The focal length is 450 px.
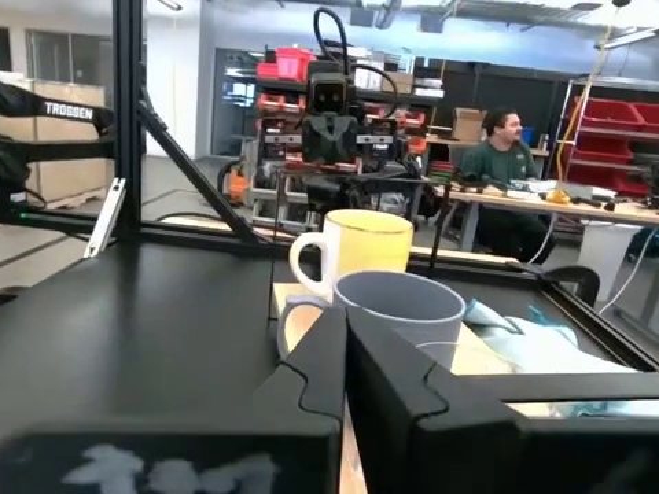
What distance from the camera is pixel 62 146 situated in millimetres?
799

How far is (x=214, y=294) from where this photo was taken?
0.588 metres

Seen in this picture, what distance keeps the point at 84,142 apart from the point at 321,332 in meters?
0.905

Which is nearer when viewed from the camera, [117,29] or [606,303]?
[117,29]

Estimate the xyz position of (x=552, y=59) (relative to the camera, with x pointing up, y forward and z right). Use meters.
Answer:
(1.828, 4.484, 2.168)

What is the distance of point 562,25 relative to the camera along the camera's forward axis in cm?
442.3

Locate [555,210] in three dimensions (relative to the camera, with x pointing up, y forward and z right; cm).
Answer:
(17.3, 220.3, 107.5)

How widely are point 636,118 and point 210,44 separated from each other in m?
3.954

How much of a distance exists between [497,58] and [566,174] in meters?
1.608

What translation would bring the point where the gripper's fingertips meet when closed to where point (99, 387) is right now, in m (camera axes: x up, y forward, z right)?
(-0.103, 0.261, -0.202)

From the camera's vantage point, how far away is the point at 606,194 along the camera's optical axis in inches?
98.23

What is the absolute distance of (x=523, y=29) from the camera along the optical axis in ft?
14.627

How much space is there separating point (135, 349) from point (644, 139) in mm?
4038

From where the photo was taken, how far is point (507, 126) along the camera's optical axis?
2.631 metres

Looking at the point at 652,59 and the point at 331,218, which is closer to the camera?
the point at 331,218

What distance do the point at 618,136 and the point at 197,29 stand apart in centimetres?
402.1

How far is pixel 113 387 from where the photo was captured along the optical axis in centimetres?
37.3

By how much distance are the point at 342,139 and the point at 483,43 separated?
15.044ft

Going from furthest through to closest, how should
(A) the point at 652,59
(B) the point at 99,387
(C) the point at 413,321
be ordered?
(A) the point at 652,59, (B) the point at 99,387, (C) the point at 413,321

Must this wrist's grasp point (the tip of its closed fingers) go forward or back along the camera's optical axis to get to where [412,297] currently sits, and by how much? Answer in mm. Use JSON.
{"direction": "forward", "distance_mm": 227}

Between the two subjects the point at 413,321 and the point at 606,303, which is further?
the point at 606,303

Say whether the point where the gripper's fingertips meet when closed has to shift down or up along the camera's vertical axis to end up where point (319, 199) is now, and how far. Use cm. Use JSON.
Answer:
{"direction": "up", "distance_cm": 9.8}

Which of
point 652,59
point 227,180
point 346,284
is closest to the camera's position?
point 346,284

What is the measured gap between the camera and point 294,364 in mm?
73

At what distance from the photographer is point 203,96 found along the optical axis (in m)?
4.792

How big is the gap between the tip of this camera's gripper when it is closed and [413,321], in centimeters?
15.9

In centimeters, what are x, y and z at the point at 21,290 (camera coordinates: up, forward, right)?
(-5.4, 52.2, -38.1)
